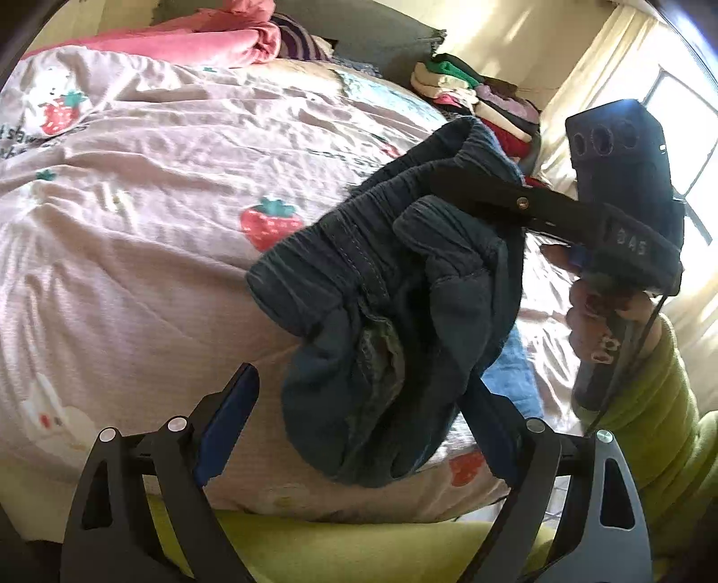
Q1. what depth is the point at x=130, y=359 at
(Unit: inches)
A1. The z-distance from the camera to the point at x=130, y=359 is 4.5 in.

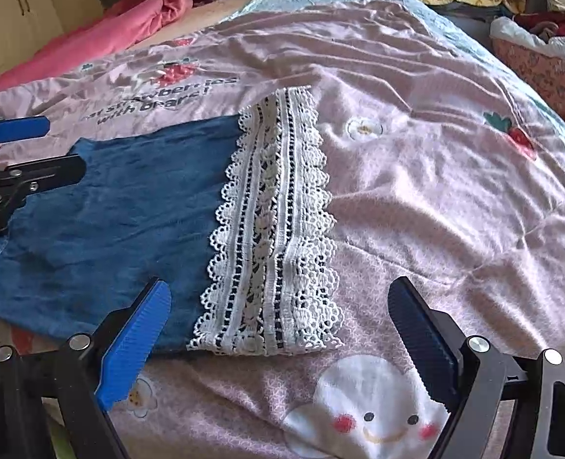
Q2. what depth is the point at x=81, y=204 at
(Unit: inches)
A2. The z-distance from the camera to the point at x=81, y=204 is 9.0 in.

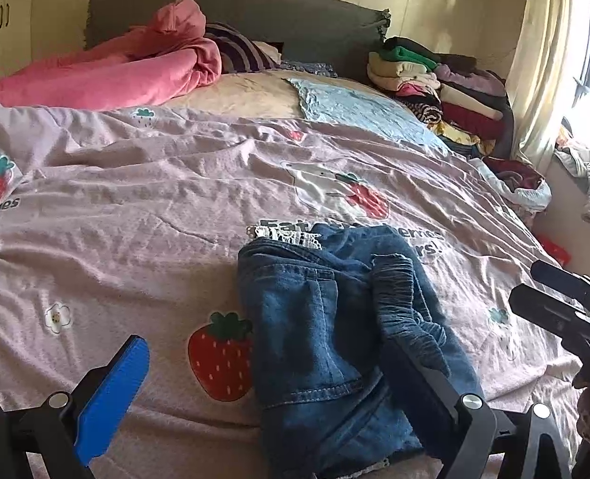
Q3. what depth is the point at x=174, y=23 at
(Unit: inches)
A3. The z-distance from the camera to the point at x=174, y=23 is 30.5 in.

